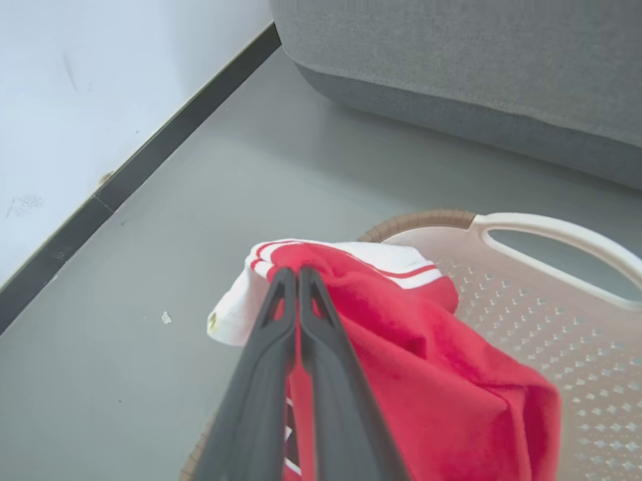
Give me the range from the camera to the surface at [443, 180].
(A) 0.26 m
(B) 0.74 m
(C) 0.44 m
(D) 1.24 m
(C) 0.44 m

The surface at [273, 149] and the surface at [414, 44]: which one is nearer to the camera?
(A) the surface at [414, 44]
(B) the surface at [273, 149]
(A) the surface at [414, 44]

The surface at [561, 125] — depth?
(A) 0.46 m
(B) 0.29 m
(B) 0.29 m

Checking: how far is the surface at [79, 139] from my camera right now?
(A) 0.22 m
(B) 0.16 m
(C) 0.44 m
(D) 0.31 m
(C) 0.44 m

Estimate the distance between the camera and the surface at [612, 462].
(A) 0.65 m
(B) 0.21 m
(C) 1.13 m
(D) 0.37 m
(B) 0.21 m

